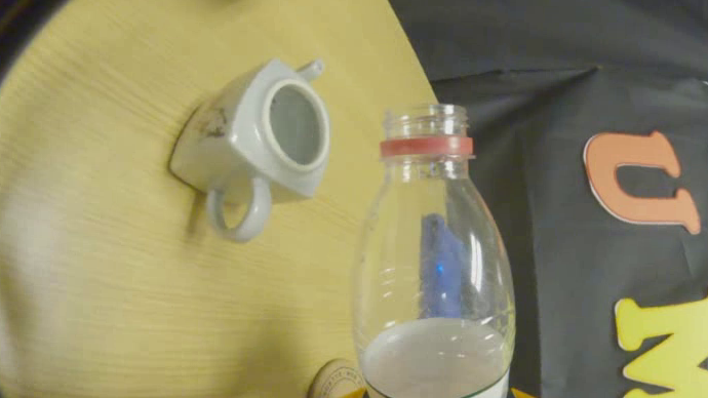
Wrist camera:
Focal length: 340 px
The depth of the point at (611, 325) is 40.1 cm.
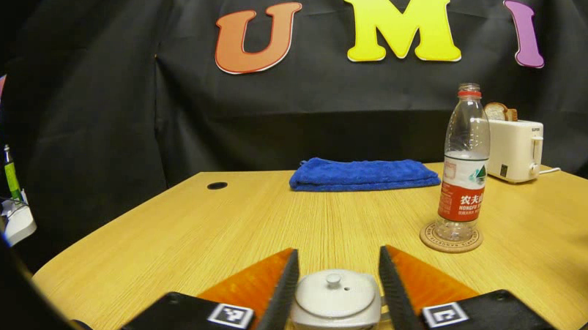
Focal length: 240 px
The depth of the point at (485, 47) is 40.7 cm.
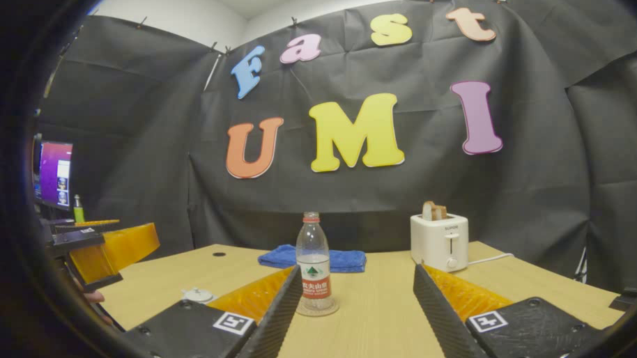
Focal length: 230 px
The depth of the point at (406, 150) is 66.7 cm.
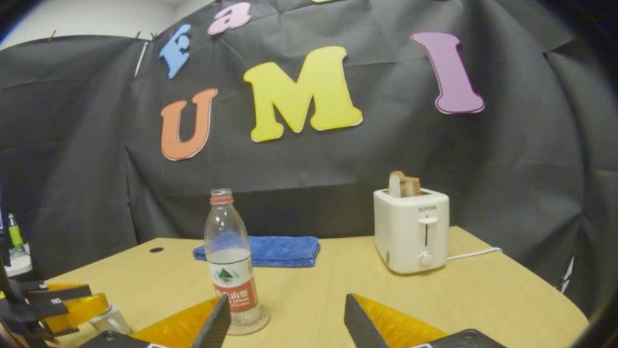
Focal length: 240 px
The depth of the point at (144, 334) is 6.1 cm.
